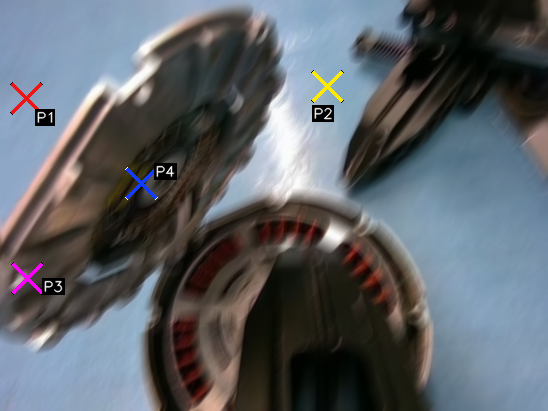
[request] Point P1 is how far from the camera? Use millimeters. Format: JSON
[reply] {"estimate_mm": 231}
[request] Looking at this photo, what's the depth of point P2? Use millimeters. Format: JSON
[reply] {"estimate_mm": 197}
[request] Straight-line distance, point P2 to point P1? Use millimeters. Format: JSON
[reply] {"estimate_mm": 206}
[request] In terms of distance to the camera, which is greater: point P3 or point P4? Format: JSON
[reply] {"estimate": "point P4"}
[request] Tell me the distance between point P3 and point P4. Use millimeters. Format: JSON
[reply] {"estimate_mm": 32}
